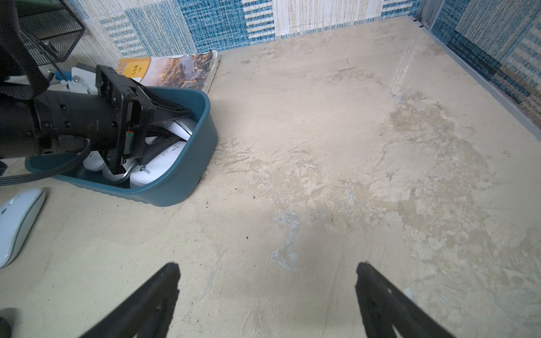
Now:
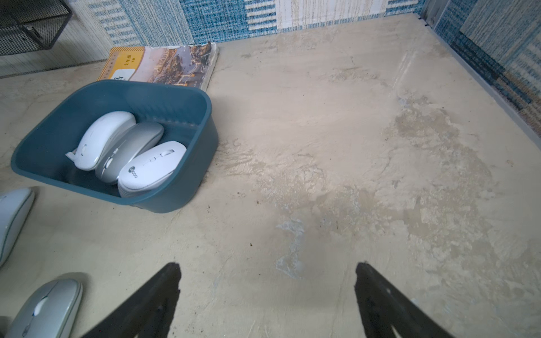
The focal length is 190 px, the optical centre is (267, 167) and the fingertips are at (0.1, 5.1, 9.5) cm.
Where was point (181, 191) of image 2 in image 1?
[181, 186]
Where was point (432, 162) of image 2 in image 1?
[427, 154]
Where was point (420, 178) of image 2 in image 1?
[415, 170]
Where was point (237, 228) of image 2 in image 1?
[233, 222]
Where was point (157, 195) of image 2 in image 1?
[158, 186]
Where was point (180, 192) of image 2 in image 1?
[180, 187]
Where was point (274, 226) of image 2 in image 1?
[270, 219]
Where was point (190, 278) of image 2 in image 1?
[188, 270]
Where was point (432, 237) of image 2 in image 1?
[428, 228]
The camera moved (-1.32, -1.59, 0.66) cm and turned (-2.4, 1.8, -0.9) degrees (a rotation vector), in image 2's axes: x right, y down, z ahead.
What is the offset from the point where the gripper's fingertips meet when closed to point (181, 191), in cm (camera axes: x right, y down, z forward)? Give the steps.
Match in image 1: (181, 186)
Lens distortion: small
Corrected for the turn = (181, 186) rotated by (2.4, -1.8, 0.9) degrees = (174, 177)
Parallax in y = 177 − 191 = -14 px
Pixels from centre = 177 − 167 = 10 px
Depth = (focal length × move down − pixels from centre × move ahead) ÷ parallax = (190 × (-1.59) − 10 × 0.66) ÷ (-14) = (-302.1 − 6.6) ÷ (-14) = -308.7 ÷ (-14) = 22.1 cm
Right of the camera ≈ -10.0 cm
Down from the camera ≈ 2.6 cm
From the fingertips = (right, down, depth) − fingertips = (-10.0, 2.6, 22.1) − (0.1, 5.1, 9.5) = (-10.1, -2.5, 12.6) cm
If I closed now, would that point be between the fingertips? no
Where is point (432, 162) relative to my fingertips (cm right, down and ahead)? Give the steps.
Match in image 1: (427, 154)
Lens distortion: small
Corrected for the turn = (427, 154) rotated by (2.4, -1.8, 0.9) degrees = (418, 149)
Parallax in x = 418 − 432 = -14 px
Pixels from centre = 418 − 267 = 151 px
Depth = (focal length × move right − pixels from centre × move ahead) ÷ parallax = (190 × (-1.32) − 151 × 0.66) ÷ (-14) = (-250.8 − 99.66) ÷ (-14) = -350.46 ÷ (-14) = 25.0 cm
Right of the camera = (x − centre x) × depth ÷ focal length = (432 − 267) × 25.0 ÷ 190 = 21.7 cm
Down from the camera = (y − centre y) × depth ÷ focal length = (162 − 167) × 25.0 ÷ 190 = -0.7 cm
From the fingertips = (right, down, depth) − fingertips = (21.7, -0.7, 25.0) − (0.1, 5.1, 9.5) = (21.6, -5.8, 15.5) cm
If I closed now, would that point be between the fingertips? no
